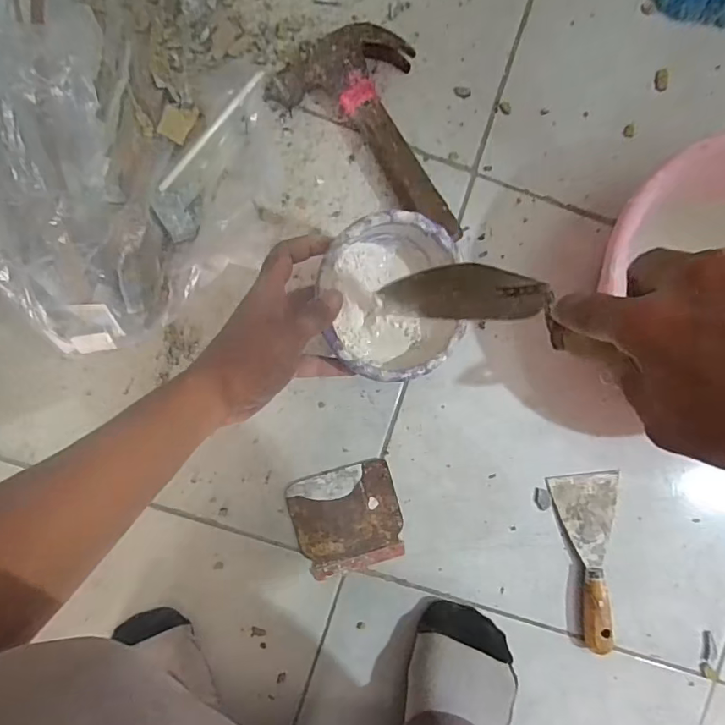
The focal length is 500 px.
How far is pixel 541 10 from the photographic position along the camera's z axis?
1.772ft

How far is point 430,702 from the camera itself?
1.421 ft

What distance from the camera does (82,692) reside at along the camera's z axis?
0.130 meters

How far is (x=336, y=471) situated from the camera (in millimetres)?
475

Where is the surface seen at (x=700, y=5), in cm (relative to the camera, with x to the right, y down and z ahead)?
(32.3, -33.9, 55.6)

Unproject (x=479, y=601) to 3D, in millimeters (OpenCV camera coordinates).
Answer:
(114, 240, 486)

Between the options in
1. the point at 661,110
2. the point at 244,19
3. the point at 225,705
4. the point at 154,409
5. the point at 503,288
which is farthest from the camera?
the point at 661,110

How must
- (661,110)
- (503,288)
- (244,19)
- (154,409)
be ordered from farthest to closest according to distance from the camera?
1. (661,110)
2. (244,19)
3. (503,288)
4. (154,409)

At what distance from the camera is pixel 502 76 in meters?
0.530

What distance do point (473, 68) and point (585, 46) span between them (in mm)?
115

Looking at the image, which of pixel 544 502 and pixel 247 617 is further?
pixel 544 502

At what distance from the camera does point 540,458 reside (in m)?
0.508

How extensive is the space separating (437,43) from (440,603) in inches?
21.31

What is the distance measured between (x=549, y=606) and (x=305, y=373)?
35.2cm

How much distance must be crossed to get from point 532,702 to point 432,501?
0.219 metres

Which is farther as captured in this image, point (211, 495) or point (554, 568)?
point (554, 568)

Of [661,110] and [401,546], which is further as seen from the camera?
[661,110]

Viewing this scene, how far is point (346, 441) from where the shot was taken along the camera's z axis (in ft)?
1.577

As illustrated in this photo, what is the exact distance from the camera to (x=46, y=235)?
36.5 centimetres

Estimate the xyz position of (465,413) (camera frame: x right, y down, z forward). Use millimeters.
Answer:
(99, 54, 499)

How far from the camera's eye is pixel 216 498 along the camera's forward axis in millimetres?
457

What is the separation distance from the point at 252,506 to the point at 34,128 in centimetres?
34.9

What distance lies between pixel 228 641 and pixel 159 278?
13.73 inches
